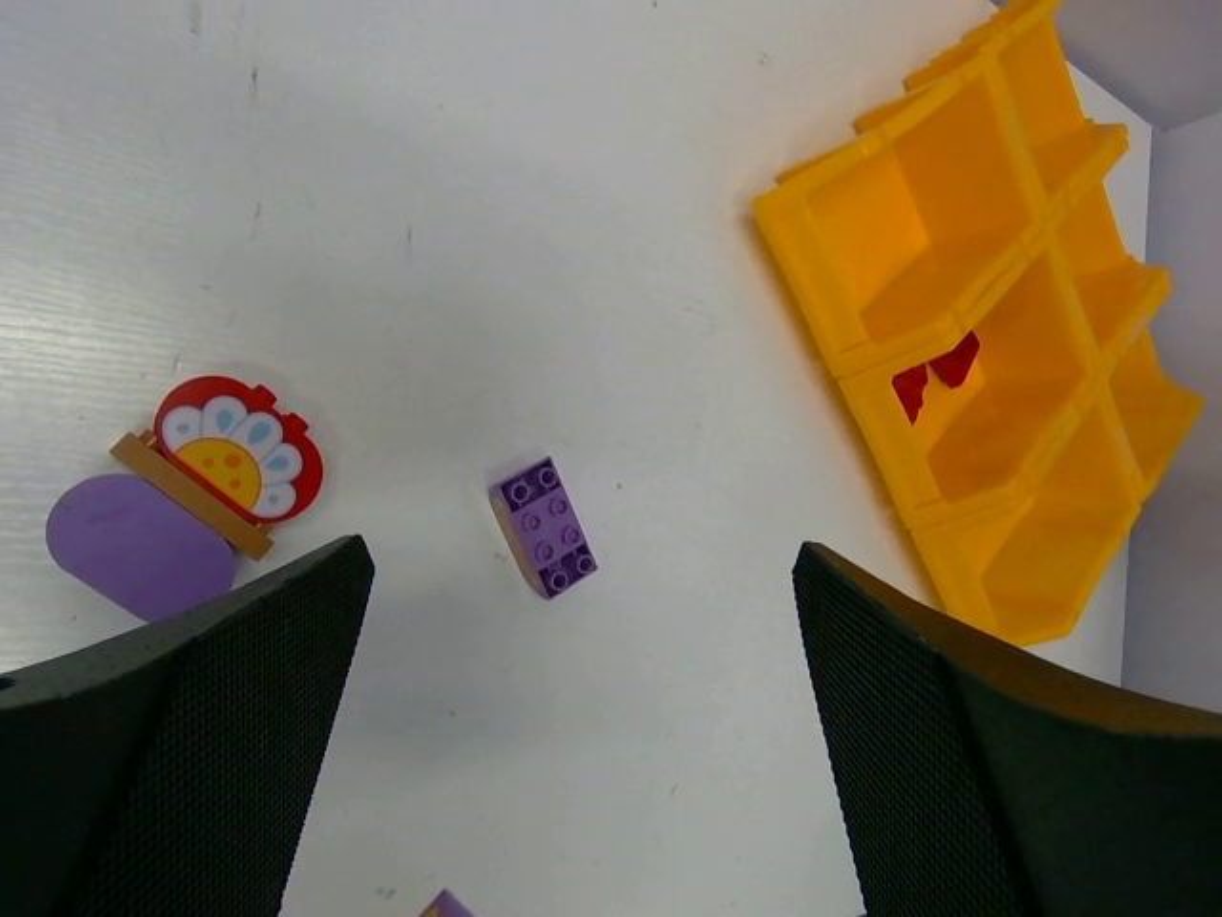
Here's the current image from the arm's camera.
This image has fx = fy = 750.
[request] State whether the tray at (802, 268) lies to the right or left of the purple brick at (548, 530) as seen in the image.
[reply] Right.
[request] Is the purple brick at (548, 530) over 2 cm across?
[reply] Yes.
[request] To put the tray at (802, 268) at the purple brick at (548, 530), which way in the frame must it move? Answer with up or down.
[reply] Down.
